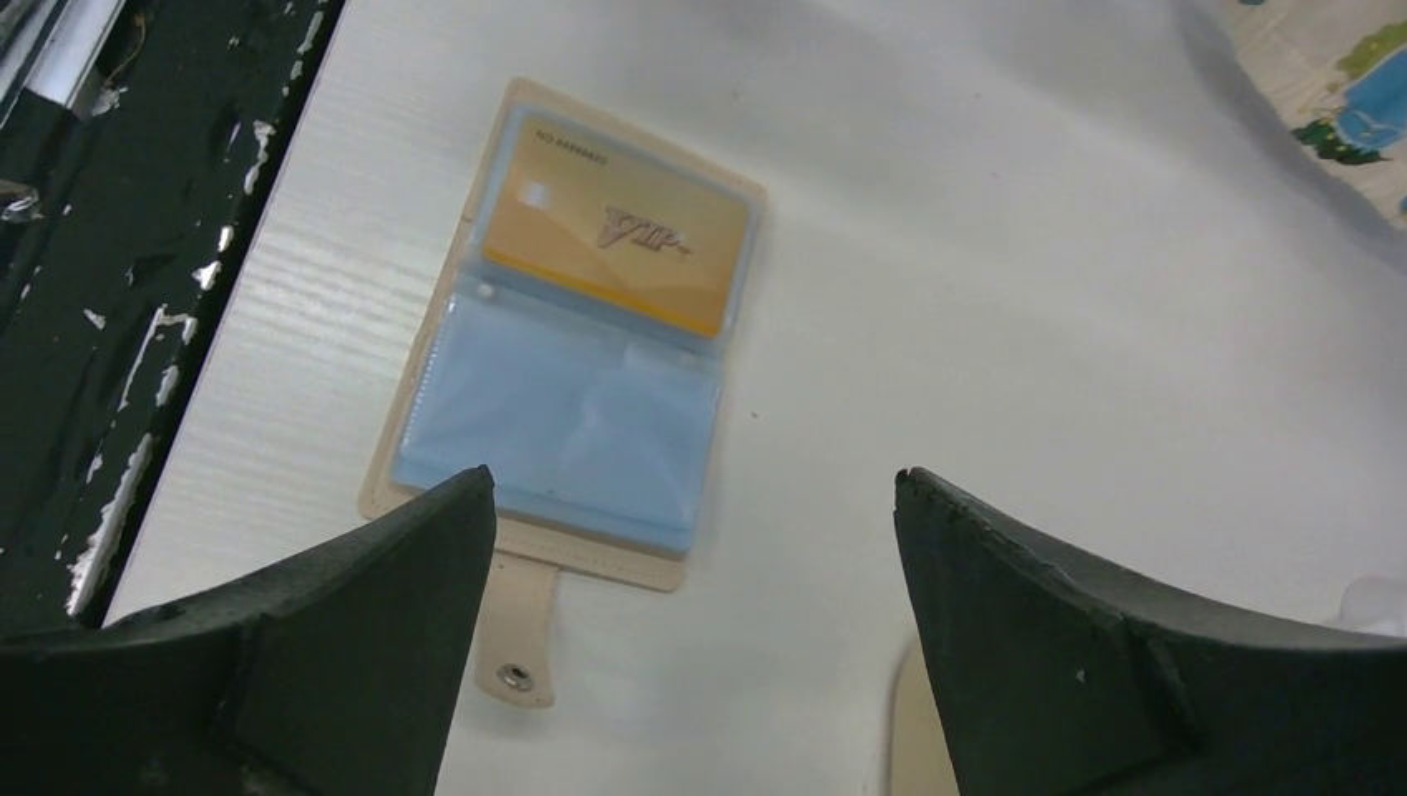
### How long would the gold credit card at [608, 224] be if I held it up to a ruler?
0.084 metres

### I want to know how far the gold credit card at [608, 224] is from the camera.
0.246 metres

